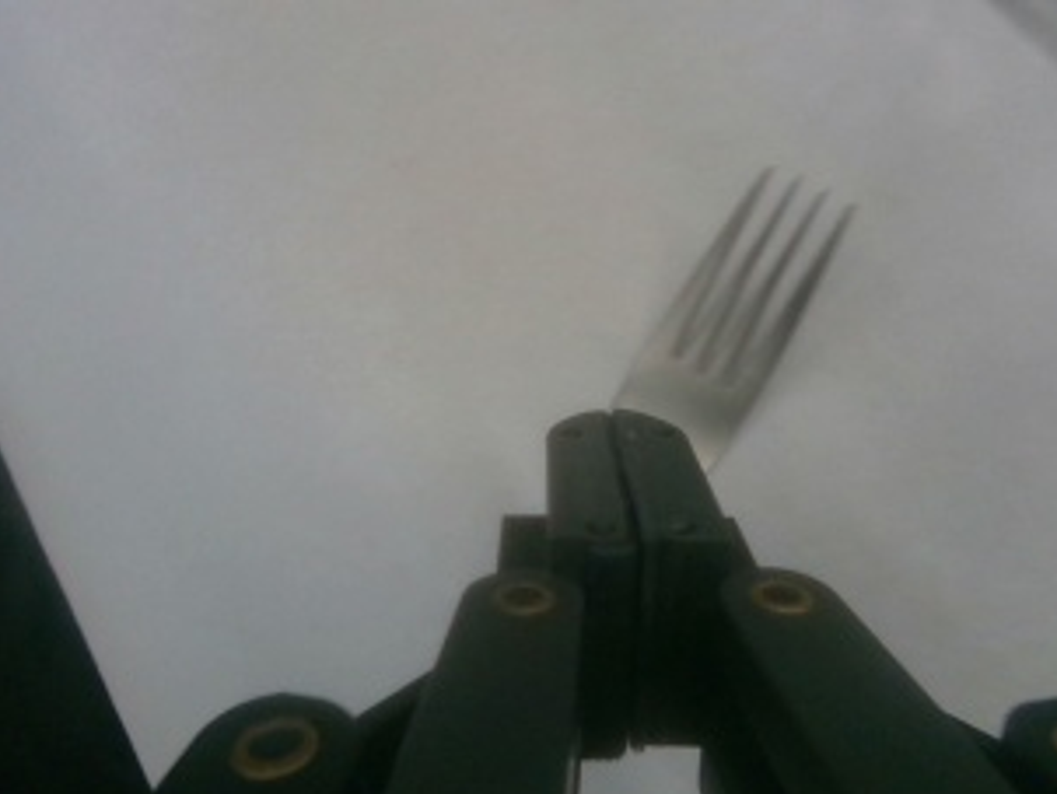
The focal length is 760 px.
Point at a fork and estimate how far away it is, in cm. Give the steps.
Pixel: (719, 341)
Edge pixels: (687, 282), (785, 343)
Span in the image = √((785 - 687)² + (343 - 282)²) = 115 px
Real span ≈ 2.4 cm
Depth = focal length × real span / span in the image = 760 × 2.4 / 115 = 15.9 cm
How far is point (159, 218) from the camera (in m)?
0.176
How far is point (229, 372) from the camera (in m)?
0.165
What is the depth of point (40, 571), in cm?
16.3
